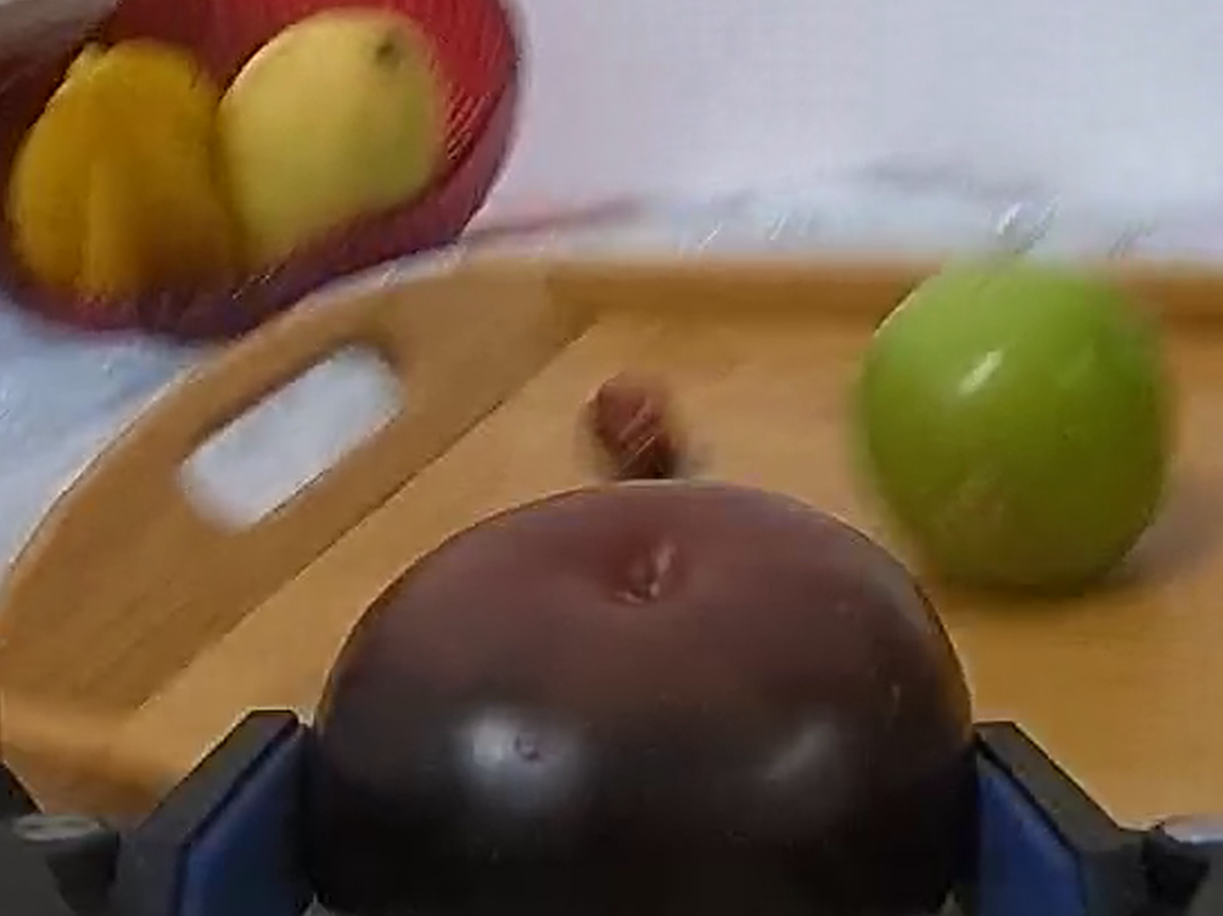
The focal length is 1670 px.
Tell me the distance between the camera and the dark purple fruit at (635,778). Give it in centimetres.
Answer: approx. 11.6cm
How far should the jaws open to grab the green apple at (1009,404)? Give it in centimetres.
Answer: approx. 5.5cm
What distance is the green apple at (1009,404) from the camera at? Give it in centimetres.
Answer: approx. 27.2cm
